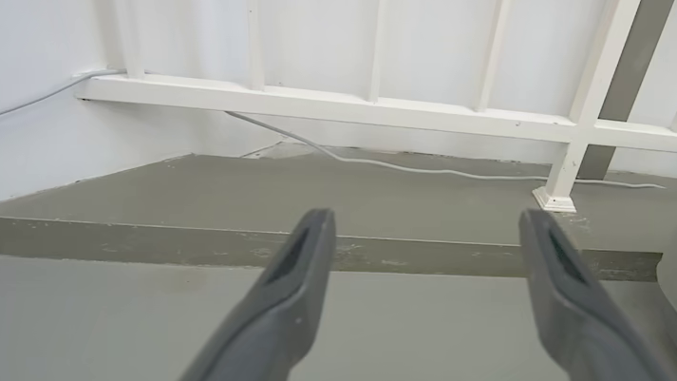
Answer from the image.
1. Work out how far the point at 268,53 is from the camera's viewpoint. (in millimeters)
1005
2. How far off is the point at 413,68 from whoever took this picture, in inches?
40.0
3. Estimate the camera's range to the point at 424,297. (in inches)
29.9
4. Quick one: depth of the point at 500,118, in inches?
31.2
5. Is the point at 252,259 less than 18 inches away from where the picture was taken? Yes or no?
no
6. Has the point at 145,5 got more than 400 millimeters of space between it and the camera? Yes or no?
yes
